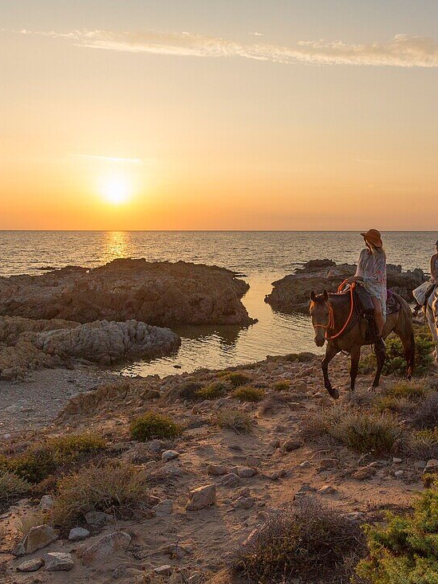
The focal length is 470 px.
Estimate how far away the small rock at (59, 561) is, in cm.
474.2
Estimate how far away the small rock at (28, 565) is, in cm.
479.3
